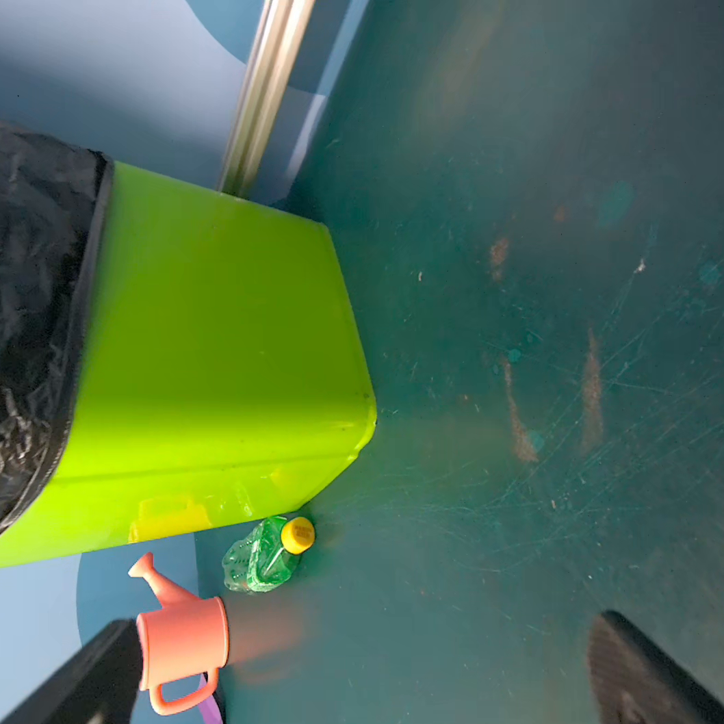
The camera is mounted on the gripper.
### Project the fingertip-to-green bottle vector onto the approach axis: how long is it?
Around 11.3 inches

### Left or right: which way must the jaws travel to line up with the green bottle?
Left

